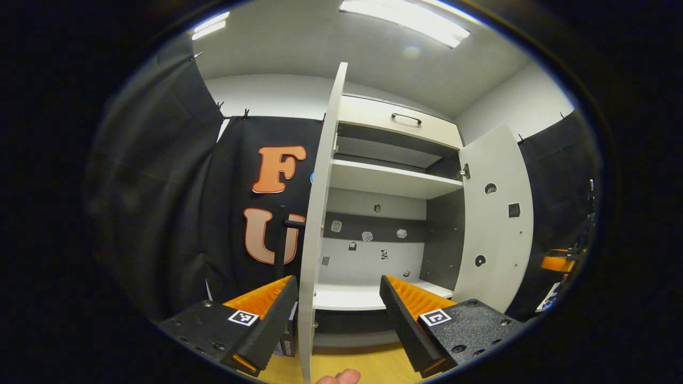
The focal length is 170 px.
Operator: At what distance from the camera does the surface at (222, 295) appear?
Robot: 635 mm
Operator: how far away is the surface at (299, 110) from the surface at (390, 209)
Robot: 1658 mm
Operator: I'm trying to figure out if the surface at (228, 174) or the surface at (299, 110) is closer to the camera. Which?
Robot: the surface at (228, 174)
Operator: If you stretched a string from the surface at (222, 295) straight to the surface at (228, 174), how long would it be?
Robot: 796 mm
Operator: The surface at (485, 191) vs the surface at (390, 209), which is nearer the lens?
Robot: the surface at (485, 191)
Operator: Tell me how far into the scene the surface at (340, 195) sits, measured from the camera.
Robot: 715 mm
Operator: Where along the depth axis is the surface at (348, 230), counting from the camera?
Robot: 705 mm
